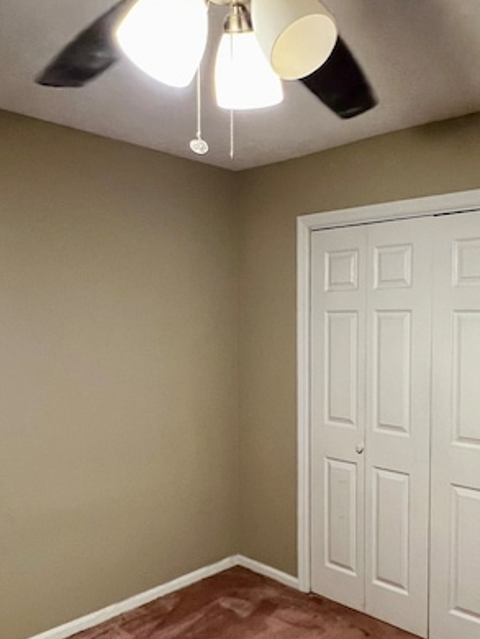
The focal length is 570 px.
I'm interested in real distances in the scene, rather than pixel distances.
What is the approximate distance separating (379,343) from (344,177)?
85cm

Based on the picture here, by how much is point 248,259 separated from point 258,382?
723 mm

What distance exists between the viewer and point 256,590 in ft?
10.0

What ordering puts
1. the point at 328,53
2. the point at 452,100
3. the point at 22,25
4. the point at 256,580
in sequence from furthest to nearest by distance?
the point at 256,580 → the point at 452,100 → the point at 22,25 → the point at 328,53

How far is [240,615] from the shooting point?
280cm

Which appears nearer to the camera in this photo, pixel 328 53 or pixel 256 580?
pixel 328 53

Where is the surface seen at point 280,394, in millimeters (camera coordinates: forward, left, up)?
(3196, -253, -432)

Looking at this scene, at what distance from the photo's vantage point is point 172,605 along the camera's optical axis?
2962 mm

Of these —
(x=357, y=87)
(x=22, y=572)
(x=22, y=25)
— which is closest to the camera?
(x=357, y=87)

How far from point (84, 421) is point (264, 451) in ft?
3.36

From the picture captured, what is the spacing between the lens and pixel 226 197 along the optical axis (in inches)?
135

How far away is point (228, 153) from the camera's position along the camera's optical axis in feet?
10.2

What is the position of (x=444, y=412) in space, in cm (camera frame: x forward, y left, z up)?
(241, -93, -42)

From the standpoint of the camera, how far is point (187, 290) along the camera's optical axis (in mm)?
3241

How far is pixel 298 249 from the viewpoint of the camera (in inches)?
121

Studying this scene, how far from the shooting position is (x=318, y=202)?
2984 millimetres

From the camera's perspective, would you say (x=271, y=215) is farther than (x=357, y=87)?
Yes

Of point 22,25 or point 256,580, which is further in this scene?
point 256,580

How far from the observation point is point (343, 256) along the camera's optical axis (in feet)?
9.41

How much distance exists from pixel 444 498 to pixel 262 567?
135 centimetres

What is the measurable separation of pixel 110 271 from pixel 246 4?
1953mm

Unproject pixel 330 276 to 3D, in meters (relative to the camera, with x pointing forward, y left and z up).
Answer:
(2.94, -0.49, 0.22)

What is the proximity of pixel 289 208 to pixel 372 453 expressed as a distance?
139 centimetres
